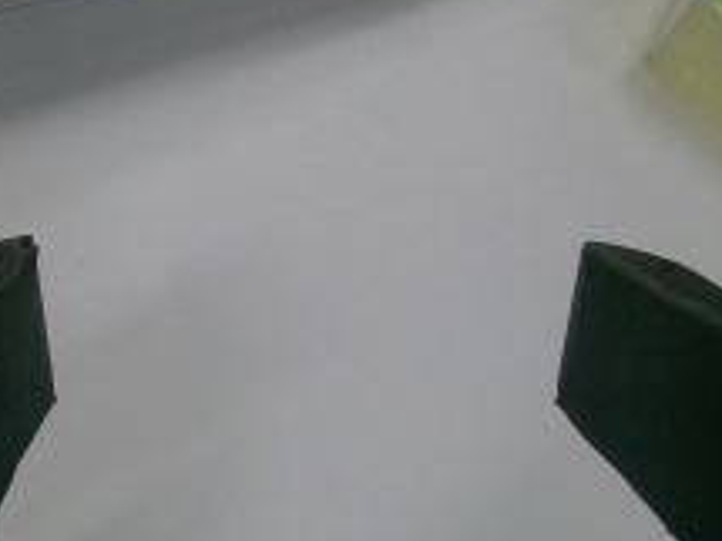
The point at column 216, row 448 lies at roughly 0.18 m from the camera.
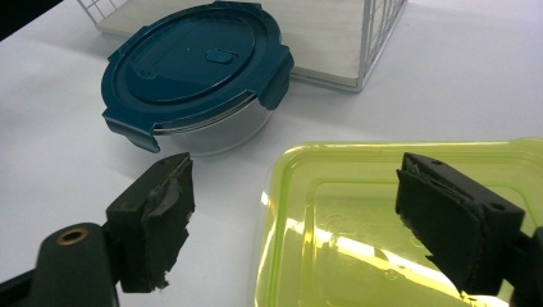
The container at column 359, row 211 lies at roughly 0.19 m from the camera.
